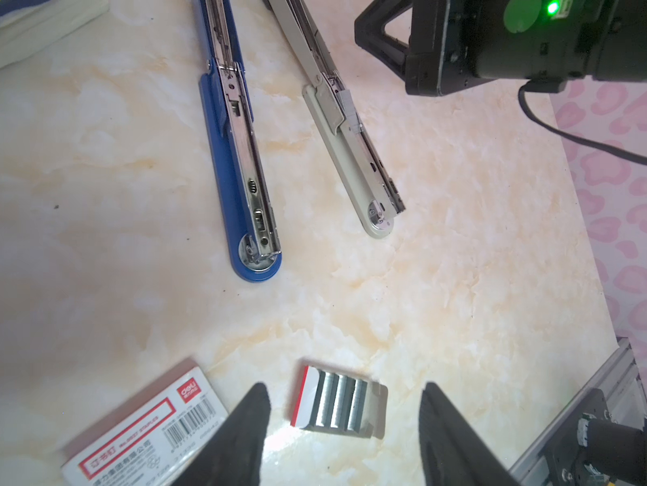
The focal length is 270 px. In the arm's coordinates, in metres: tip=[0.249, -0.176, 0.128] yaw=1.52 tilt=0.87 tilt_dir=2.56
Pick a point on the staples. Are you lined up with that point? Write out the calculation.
Staples: pixel (339, 404)
Where the gripper would land if lowered straight down: (252, 358)
Error right in the image ≈ 0.069 m
Error up in the image ≈ -0.037 m
Image right, in the arm's axes = (cos(yaw), sin(yaw)) = (cos(1.52), sin(1.52)) = (0.051, 0.999)
Image up, in the arm's axes = (-sin(yaw), cos(yaw)) = (-0.999, 0.051)
Move = error right × image right + error up × image up = 0.069 × (0.051, 0.999) + (-0.037) × (-0.999, 0.051) = (0.040, 0.067) m
Target = tip + move = (0.249, -0.176) + (0.040, 0.067) = (0.289, -0.109) m
Length of the move = √(0.040² + 0.067²) = 0.078 m
Lined up (within 0.02 m)? 0.078 ≥ 0.02, so no
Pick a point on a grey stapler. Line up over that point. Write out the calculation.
Grey stapler: pixel (343, 126)
Where the gripper would land if lowered straight down: (252, 358)
Error right in the image ≈ 0.061 m
Error up in the image ≈ 0.183 m
Image right, in the arm's axes = (cos(yaw), sin(yaw)) = (cos(1.52), sin(1.52)) = (0.051, 0.999)
Image up, in the arm's axes = (-sin(yaw), cos(yaw)) = (-0.999, 0.051)
Move = error right × image right + error up × image up = 0.061 × (0.051, 0.999) + 0.183 × (-0.999, 0.051) = (-0.180, 0.070) m
Target = tip + move = (0.249, -0.176) + (-0.180, 0.070) = (0.069, -0.106) m
Length of the move = √((-0.180)² + 0.070²) = 0.193 m
Lined up already (within 0.02 m)? 0.193 ≥ 0.02, so no
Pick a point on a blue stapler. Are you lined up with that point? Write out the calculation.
Blue stapler: pixel (238, 139)
Where the gripper would land if lowered straight down: (252, 358)
Error right in the image ≈ -0.027 m
Error up in the image ≈ 0.141 m
Image right, in the arm's axes = (cos(yaw), sin(yaw)) = (cos(1.52), sin(1.52)) = (0.051, 0.999)
Image up, in the arm's axes = (-sin(yaw), cos(yaw)) = (-0.999, 0.051)
Move = error right × image right + error up × image up = -0.027 × (0.051, 0.999) + 0.141 × (-0.999, 0.051) = (-0.142, -0.020) m
Target = tip + move = (0.249, -0.176) + (-0.142, -0.020) = (0.107, -0.196) m
Length of the move = √((-0.142)² + (-0.020)²) = 0.143 m
Lined up (within 0.02 m)? 0.143 ≥ 0.02, so no
